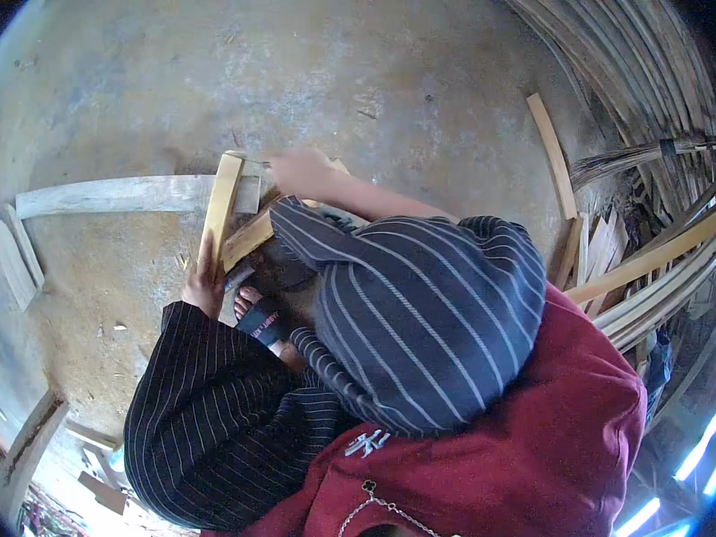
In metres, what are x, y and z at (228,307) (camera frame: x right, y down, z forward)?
(-0.274, 0.082, 0.533)

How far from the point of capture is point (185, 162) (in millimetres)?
432

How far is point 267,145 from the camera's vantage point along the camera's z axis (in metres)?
0.468

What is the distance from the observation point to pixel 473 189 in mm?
637

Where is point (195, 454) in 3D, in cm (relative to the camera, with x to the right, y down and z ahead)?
(-20.5, 23.6, 24.2)

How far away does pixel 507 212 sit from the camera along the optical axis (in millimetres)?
688

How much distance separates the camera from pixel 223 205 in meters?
0.412

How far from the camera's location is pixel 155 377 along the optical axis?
263 mm

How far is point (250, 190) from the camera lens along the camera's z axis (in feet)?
1.430

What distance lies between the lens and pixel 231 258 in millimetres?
489

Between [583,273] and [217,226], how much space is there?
112.2cm

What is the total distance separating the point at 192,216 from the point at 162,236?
0.269 feet

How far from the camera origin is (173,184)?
0.397m

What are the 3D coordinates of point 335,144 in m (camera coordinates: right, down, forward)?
(-0.042, -0.244, 0.503)
